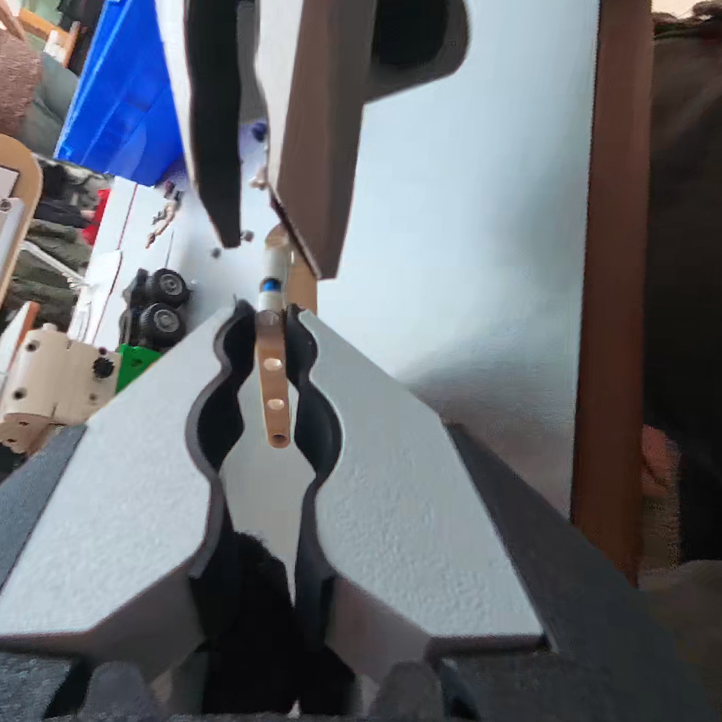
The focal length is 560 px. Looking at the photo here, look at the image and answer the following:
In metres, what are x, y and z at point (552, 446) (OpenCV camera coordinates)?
(0.047, 0.022, 0.152)

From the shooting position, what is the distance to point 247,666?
8.5 cm

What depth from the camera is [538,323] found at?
168 mm

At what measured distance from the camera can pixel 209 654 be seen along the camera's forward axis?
0.082m

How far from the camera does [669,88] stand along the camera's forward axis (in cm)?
29.8

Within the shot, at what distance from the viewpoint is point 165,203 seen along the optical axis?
0.543 metres

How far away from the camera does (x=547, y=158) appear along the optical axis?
0.606ft

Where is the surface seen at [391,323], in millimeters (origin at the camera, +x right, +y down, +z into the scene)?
(10, -14, 215)

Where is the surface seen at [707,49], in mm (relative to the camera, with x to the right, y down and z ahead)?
(158, -145, 295)

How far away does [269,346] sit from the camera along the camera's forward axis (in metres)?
0.138

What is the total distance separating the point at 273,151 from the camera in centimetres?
12.8

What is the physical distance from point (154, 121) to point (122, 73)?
0.061 m

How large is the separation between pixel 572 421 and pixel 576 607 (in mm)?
84

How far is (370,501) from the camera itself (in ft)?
0.269
